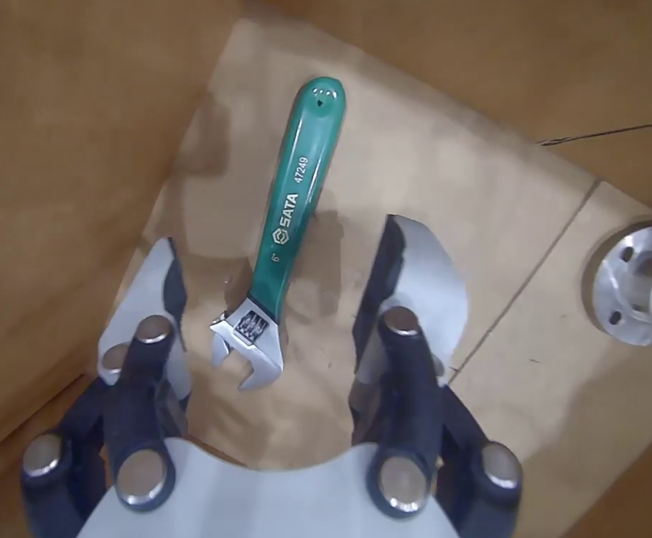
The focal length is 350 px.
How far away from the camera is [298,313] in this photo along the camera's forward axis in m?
0.18

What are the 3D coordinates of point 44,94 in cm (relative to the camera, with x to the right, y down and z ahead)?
(-6.5, -4.0, 6.7)

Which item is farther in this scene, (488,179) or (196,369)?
(196,369)

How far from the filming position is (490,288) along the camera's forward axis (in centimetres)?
17.5

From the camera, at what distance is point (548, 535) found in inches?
8.83

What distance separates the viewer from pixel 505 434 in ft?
0.65

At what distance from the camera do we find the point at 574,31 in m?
0.08

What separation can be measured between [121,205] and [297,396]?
0.13 metres

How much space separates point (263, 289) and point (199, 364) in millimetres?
61

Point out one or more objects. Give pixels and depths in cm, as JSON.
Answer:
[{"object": "metal flange", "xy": [650, 287], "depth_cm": 15.2}, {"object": "green-handled wrench", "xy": [304, 164], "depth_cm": 14.7}]

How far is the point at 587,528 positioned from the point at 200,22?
33.2 centimetres

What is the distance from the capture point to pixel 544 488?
0.696ft

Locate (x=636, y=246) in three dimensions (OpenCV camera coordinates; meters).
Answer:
(0.137, -0.010, 0.159)

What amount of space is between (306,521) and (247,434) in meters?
0.15

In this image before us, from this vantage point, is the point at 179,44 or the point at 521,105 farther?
the point at 521,105

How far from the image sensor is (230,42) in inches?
5.49

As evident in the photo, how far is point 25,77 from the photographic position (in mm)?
60

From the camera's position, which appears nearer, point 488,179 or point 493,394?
point 488,179
